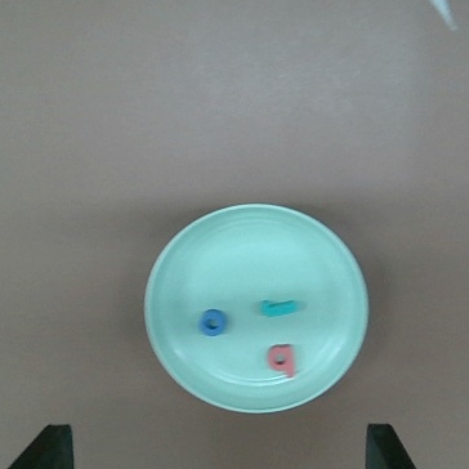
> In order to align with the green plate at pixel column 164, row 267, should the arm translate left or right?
Left.
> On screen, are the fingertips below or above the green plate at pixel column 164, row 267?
Below.
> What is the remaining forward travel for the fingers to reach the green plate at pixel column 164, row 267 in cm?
Roughly 28.4 cm.
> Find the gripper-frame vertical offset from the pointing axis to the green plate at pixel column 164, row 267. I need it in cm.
Up by 1.9 cm.
